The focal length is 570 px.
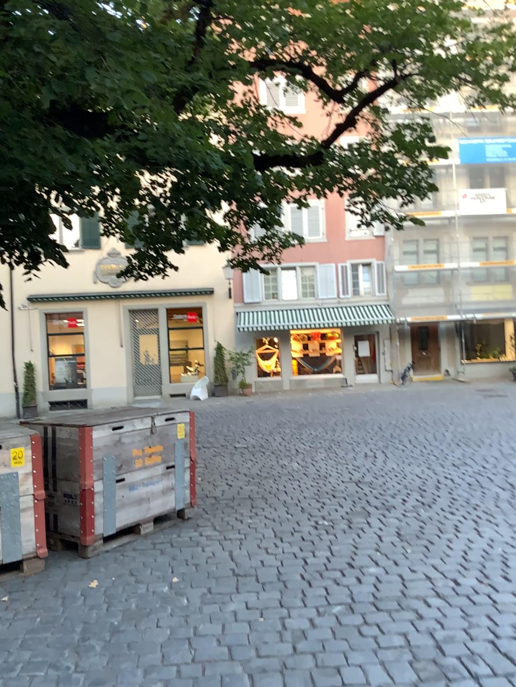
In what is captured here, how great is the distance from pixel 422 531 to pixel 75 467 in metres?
2.62

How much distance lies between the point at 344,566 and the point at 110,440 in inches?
76.2

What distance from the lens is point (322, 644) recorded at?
277 centimetres

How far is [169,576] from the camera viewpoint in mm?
3605

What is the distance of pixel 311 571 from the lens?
362 centimetres

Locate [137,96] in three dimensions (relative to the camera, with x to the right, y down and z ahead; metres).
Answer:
(-0.75, -1.50, 3.57)

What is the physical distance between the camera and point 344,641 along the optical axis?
278 centimetres

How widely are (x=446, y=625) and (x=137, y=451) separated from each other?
2.62 metres

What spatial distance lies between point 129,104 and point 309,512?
3.43m

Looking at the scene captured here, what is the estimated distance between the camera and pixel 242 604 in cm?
321

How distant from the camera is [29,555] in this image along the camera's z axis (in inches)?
150

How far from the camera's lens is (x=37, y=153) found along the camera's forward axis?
13.2ft

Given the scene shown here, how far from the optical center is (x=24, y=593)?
3461 mm

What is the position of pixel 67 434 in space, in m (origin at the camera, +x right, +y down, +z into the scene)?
(-1.42, 0.74, 4.27)

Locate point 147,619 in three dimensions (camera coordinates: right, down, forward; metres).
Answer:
(-0.59, 1.53, 3.06)

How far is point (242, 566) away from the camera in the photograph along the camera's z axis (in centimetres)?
375
